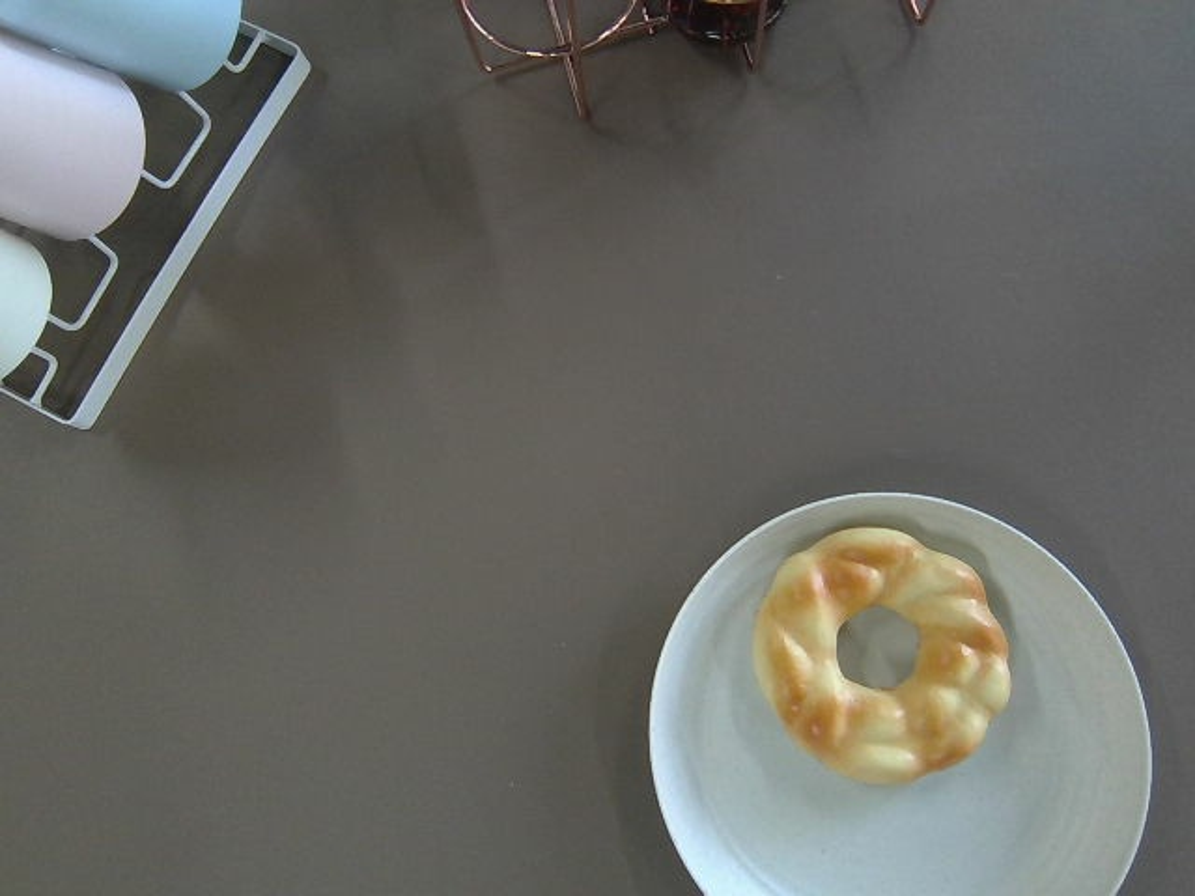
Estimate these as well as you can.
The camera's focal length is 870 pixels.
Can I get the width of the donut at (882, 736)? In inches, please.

Approximately 3.7 inches.

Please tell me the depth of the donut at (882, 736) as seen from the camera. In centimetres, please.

It's about 33.6 centimetres away.

